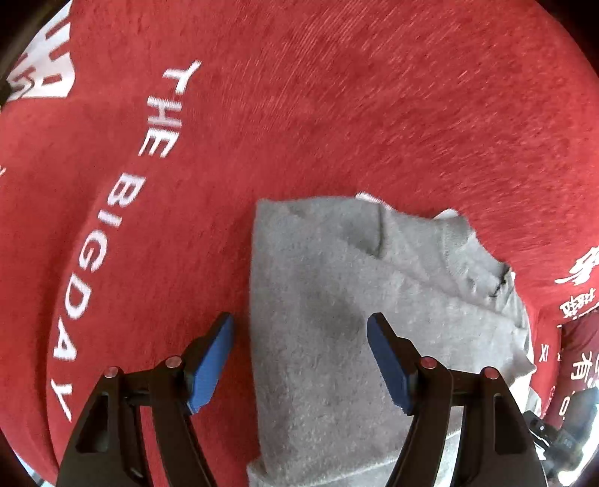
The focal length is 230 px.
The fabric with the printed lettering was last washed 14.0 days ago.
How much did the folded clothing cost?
The photo can't show what it cost.
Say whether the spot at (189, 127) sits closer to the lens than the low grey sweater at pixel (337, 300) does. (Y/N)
N.
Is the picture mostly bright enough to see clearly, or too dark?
Bright enough to see clearly
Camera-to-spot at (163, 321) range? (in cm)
12.0 centimetres.
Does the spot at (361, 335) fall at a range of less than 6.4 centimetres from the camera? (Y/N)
N.
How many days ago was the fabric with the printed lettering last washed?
It was last washed 14.0 days ago.
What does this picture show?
A folded grey garment lies on red fabric printed with white lettering, with black gripper fingers with blue pads reaching in from the bottom.
